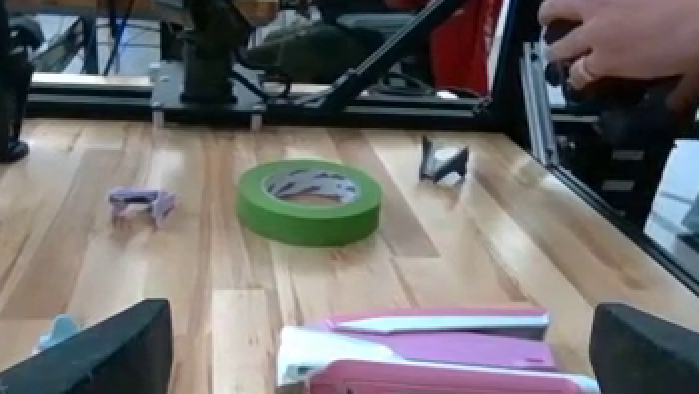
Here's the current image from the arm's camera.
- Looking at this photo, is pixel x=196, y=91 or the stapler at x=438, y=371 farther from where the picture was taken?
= pixel x=196, y=91
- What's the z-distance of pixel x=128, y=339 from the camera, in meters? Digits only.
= 0.085
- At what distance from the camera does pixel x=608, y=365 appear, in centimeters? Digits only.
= 10.3
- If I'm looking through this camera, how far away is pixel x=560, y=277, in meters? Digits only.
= 0.503
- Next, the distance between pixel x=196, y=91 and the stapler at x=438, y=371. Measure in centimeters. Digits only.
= 50.6
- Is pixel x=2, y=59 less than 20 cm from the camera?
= Nope.
